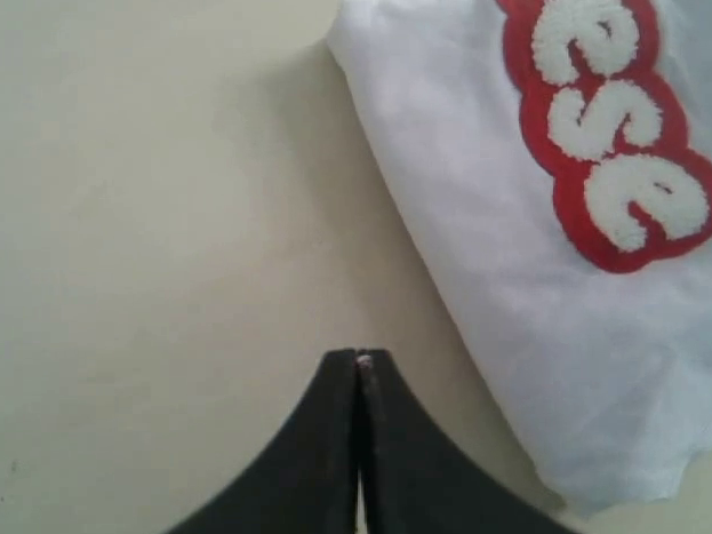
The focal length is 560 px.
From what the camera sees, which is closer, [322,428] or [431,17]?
[322,428]

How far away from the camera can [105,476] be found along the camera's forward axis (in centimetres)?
22.3

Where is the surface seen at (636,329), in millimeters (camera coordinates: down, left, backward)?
(27, -120, -246)

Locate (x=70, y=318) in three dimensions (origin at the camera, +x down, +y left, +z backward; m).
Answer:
(0.020, 0.112, -0.222)

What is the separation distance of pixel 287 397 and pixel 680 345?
171mm

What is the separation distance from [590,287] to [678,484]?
0.306 ft

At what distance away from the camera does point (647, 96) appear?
261 mm

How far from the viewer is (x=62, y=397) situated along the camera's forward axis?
0.221 metres

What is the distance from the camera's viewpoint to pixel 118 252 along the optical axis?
22.8 cm

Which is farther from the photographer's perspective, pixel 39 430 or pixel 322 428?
pixel 39 430

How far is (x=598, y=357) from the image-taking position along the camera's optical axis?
9.61 inches

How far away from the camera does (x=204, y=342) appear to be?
234 millimetres

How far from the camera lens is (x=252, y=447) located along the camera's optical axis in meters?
0.235

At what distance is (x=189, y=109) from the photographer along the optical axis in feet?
0.764

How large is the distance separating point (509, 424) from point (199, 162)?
0.585ft

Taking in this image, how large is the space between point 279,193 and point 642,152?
16.6cm

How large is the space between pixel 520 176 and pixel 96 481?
21.3cm

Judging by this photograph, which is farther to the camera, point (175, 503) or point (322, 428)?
point (175, 503)

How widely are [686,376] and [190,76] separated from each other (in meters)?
0.248

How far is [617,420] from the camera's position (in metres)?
0.243

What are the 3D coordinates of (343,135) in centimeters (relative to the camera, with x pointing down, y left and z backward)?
(-5.8, 0.6, -24.7)
